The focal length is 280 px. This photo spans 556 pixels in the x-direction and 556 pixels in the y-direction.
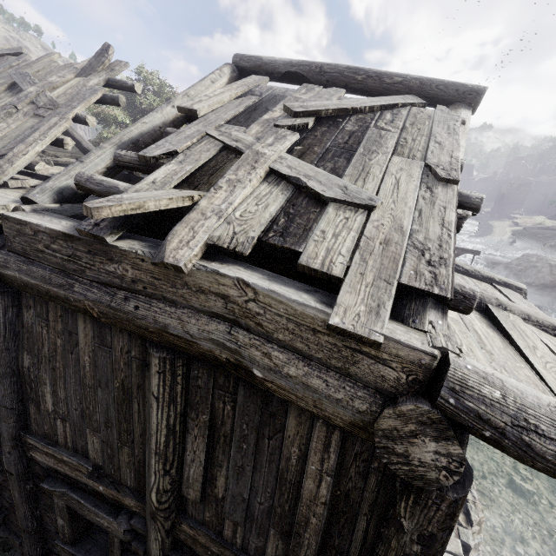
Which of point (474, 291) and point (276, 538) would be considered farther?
point (276, 538)

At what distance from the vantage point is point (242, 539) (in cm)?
285

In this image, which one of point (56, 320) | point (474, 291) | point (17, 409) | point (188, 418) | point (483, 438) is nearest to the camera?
point (483, 438)

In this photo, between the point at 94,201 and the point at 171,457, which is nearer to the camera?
the point at 94,201

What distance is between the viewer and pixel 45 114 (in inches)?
222

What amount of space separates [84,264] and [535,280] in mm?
28348

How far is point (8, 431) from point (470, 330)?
18.9ft

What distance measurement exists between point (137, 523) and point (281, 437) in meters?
2.50

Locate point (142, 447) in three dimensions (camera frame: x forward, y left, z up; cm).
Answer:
(310, 150, -189)

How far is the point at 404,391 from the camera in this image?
1.86 metres

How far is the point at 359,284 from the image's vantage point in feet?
6.91

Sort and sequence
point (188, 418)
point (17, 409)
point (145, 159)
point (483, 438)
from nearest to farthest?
point (483, 438), point (188, 418), point (145, 159), point (17, 409)

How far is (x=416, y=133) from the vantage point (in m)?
3.91

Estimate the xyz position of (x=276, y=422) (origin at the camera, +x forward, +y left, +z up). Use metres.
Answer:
(2.38, 0.01, -1.24)

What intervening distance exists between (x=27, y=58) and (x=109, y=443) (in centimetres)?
997

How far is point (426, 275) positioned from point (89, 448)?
4300mm

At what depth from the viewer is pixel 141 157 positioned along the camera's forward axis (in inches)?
132

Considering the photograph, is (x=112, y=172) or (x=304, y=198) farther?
(x=112, y=172)

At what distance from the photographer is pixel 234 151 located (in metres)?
3.47

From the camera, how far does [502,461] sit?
29.8 ft

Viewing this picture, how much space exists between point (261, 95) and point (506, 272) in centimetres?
2850

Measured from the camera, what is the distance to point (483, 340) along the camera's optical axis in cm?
264

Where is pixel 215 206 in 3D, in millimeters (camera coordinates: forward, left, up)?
(2670, 605, 688)
